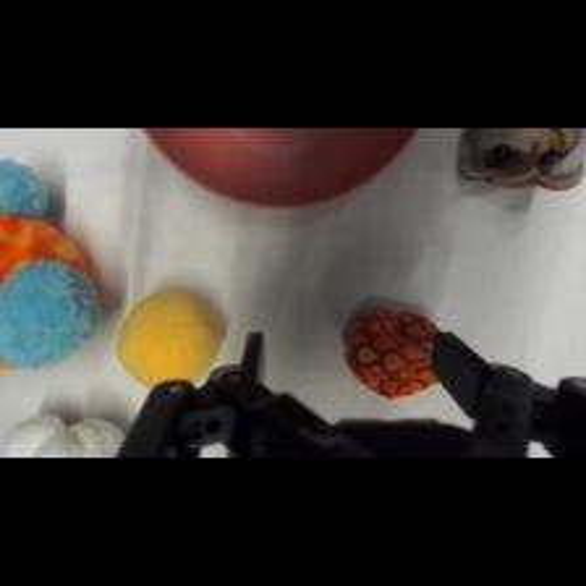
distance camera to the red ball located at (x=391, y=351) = 21 centimetres
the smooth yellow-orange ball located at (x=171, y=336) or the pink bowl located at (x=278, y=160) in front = The smooth yellow-orange ball
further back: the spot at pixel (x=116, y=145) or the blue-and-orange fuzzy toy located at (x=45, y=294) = The spot at pixel (x=116, y=145)
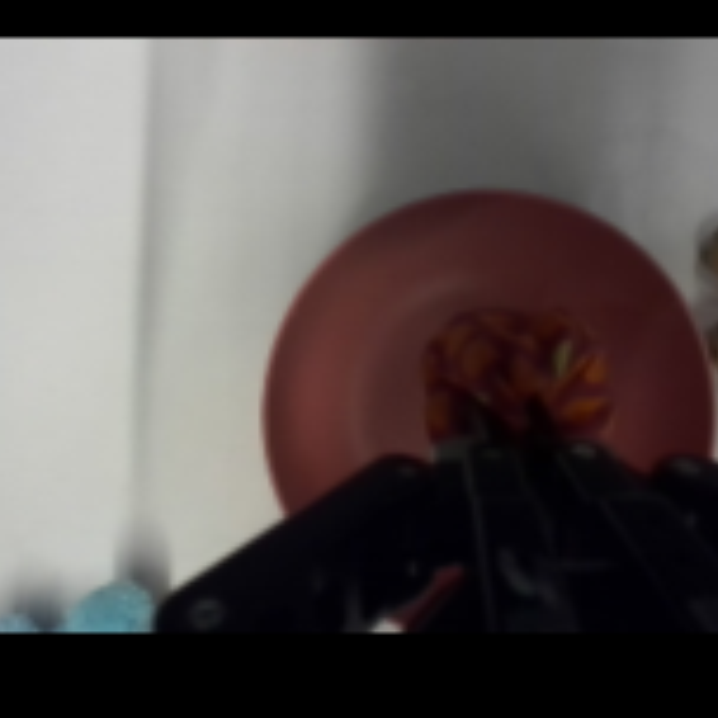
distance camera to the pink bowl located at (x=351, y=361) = 27 centimetres
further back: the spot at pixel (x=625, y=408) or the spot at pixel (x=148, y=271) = The spot at pixel (x=148, y=271)
